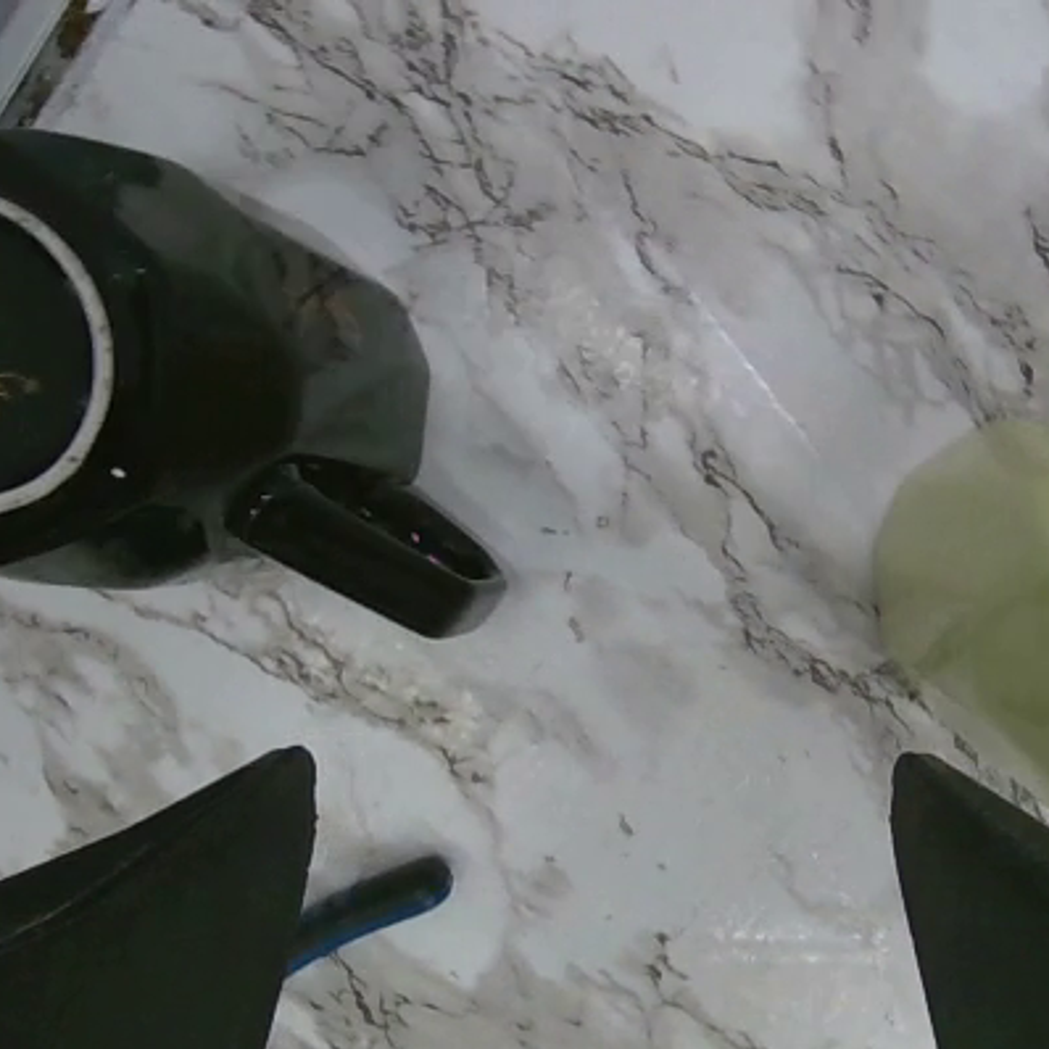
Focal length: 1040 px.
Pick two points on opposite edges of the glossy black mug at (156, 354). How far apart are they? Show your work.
Physical span ≈ 7.1 cm
Edges: (124, 586), (183, 168)
Span in the image = √((183 − 124)² + (586 − 168)²) = 422 px
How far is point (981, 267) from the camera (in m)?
0.25
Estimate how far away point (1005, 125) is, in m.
0.24
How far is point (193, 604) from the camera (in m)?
0.27
